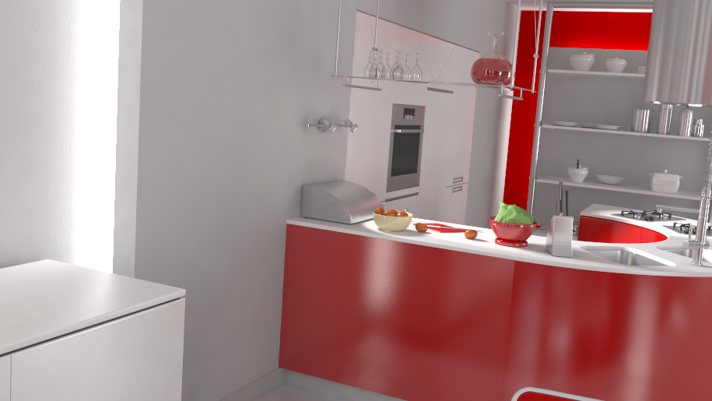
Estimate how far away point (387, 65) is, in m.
3.564
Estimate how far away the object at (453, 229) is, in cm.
363.2
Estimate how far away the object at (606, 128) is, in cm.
631.1
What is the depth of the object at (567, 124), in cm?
647.2
